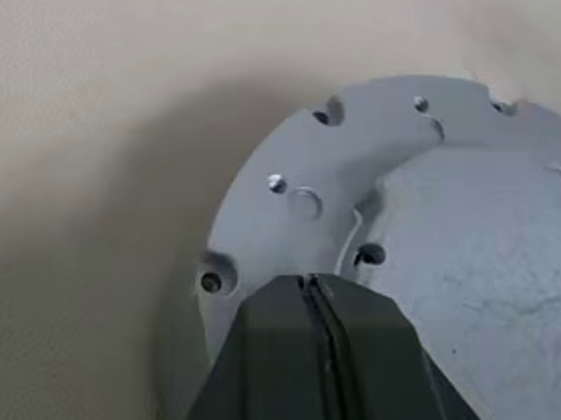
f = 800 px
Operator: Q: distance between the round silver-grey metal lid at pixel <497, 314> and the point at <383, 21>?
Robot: Looks like 0.103 meters.
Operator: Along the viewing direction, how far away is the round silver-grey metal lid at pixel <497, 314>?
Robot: Estimated at 0.116 meters.
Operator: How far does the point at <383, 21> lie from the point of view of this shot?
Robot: I'd say 0.198 meters.
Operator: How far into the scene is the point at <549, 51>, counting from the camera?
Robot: About 0.236 meters from the camera.
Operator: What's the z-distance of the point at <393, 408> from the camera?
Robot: About 0.066 meters.
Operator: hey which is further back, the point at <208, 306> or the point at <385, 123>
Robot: The point at <385, 123> is farther.
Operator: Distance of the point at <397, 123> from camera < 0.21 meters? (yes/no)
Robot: Yes
